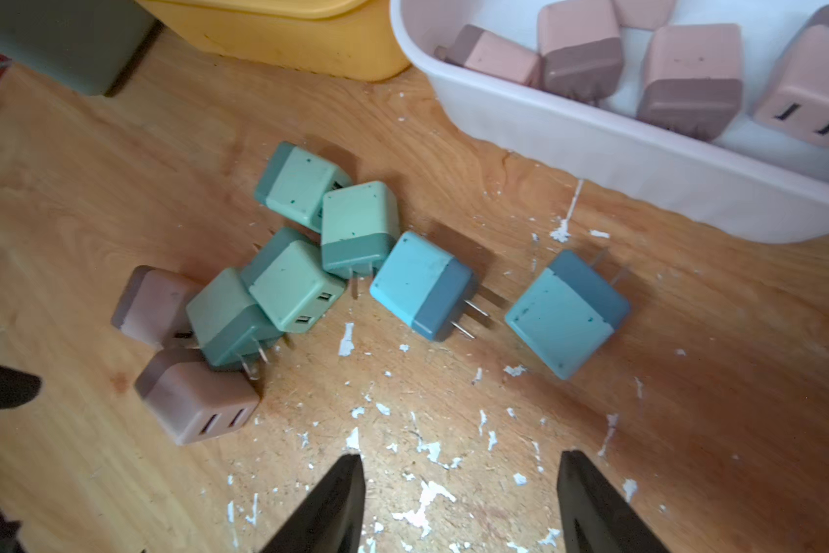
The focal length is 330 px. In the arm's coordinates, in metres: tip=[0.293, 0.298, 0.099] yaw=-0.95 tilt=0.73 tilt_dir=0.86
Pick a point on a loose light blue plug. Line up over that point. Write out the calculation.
Loose light blue plug: pixel (564, 316)
Spot straight below the gripper: (494, 424)
Offset right in the image ≈ 0.036 m
Offset up in the image ≈ 0.049 m
Image right, in the arm's axes = (cos(yaw), sin(yaw)) = (cos(-0.95), sin(-0.95)) = (0.582, -0.813)
Image up, in the arm's axes = (-sin(yaw), cos(yaw)) = (0.813, 0.582)
Move = offset right × image right + offset up × image up = 0.036 × (0.582, -0.813) + 0.049 × (0.813, 0.582) = (0.061, -0.001) m
New position = tip + move = (0.293, 0.298) + (0.061, -0.001) = (0.354, 0.297) m
Length of the move = √(0.061² + (-0.001)²) = 0.061 m
Lined up before moving (within 0.02 m)? 0.061 ≥ 0.02, so no
